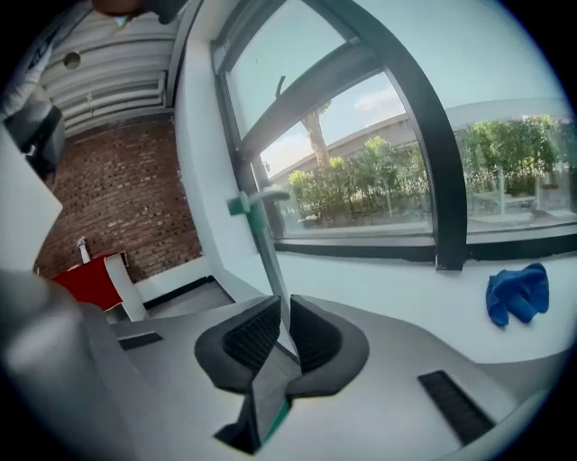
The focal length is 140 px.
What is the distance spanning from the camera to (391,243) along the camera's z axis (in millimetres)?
376

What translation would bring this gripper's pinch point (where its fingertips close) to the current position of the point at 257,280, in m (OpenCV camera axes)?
(-0.114, 0.164, 0.426)

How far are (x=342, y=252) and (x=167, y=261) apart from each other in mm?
1908

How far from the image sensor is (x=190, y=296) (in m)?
1.455

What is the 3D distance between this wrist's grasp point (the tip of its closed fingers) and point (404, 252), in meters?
0.432

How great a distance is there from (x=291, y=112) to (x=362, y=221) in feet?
1.824

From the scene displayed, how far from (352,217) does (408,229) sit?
0.217m

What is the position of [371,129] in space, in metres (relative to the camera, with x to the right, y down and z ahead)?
(0.286, -0.332, 0.354)

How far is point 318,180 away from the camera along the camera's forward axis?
1.941 ft

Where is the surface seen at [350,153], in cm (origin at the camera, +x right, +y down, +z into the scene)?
(23.7, -27.8, 44.5)

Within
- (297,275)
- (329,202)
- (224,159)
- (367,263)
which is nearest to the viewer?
(367,263)

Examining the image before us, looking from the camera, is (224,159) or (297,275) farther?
(224,159)

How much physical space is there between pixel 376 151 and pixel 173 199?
6.662 ft

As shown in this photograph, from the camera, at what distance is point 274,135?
647mm

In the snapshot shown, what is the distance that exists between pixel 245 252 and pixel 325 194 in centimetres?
61.5

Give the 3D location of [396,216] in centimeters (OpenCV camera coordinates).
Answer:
(38.2, -3.9, 40.0)

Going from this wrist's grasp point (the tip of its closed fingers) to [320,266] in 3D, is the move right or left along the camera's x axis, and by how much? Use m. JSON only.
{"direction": "right", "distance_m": 0.136}

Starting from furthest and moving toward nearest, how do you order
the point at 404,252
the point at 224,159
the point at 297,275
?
the point at 224,159, the point at 297,275, the point at 404,252

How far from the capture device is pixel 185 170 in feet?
3.536

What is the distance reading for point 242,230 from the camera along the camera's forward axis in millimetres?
873

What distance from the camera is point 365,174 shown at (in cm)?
43.4

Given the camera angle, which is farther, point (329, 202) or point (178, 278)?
point (178, 278)

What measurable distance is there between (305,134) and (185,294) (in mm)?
2239

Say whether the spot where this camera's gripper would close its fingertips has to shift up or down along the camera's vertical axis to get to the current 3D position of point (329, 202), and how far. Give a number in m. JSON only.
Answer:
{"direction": "up", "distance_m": 0.168}

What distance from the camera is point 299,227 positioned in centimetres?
78.6

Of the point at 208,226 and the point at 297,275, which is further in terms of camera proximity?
the point at 208,226

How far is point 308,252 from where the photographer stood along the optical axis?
0.646 m
